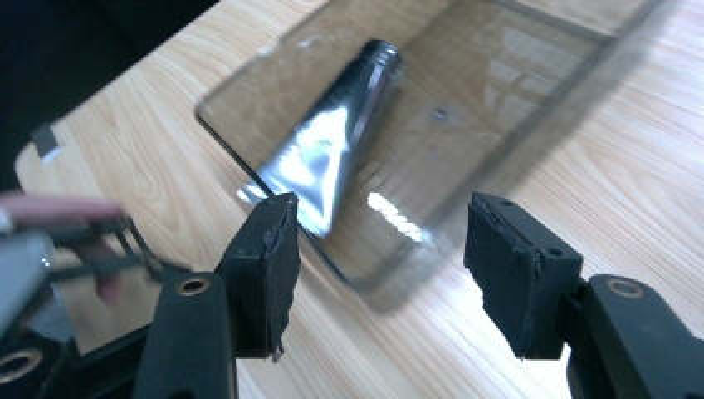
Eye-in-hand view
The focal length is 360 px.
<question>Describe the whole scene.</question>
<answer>Two black gripper jaws reach in from the bottom of the view above a light wood-grain table. Between and beyond them sits a transparent, brown-tinted container with a shiny silver and dark tube lying inside. At the left there is a blurry pinkish shape beside some dark gripper parts, and the area past the table's edge is dark.</answer>
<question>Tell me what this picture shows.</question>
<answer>A robotic gripper's two black jaws are over a wood-grain table, where a clear, brownish plastic container holds a shiny, dark-capped tube.</answer>
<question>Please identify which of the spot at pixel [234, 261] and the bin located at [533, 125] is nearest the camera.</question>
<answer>spot at pixel [234, 261]</answer>
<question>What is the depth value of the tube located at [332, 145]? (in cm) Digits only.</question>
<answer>23.3</answer>
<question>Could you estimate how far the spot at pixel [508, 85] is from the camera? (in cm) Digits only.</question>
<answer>26.1</answer>
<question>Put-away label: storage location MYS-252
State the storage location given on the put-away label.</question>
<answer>The storage location is MYS-252.</answer>
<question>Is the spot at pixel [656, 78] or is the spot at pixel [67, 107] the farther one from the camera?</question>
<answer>spot at pixel [67, 107]</answer>
